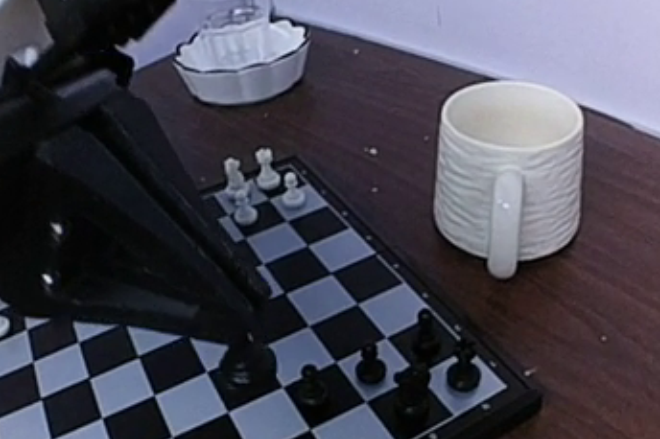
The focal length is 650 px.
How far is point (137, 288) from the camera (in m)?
0.193
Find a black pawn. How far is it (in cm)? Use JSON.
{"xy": [463, 378], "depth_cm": 31.9}
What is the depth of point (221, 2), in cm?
86.0
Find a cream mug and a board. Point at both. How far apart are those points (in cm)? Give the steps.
Cream mug: at (511, 150), depth ≈ 36.5 cm
Board: at (96, 416), depth ≈ 32.4 cm
Offset in the image plane ≈ 27.2 cm
Depth offset = 36.5 − 32.4 = 4.1 cm
Total distance = √(offset in the image plane² + depth offset²) = √(27.2² + 4.1²) = 27.5 cm
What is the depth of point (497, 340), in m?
0.365
